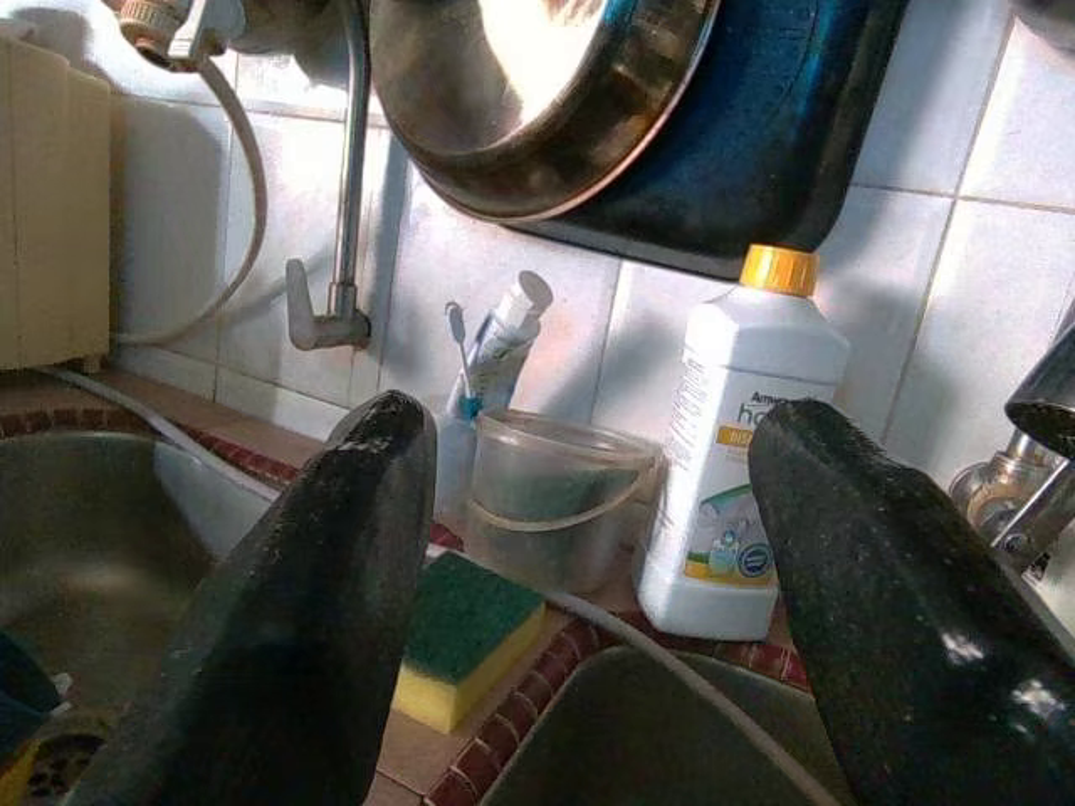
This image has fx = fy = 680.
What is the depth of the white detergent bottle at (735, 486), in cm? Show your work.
Actual span: about 21.8 cm
Edges: (703, 636), (787, 251)
Span in the image = sqrt((787 - 703)^2 + (636 - 251)^2) = 394 px
Distance from the camera = focal length * actual span / span in the image = 680 * 21.8 / 394 = 37.6 cm
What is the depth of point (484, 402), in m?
0.462
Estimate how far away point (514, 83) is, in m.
0.389
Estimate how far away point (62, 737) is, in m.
0.446
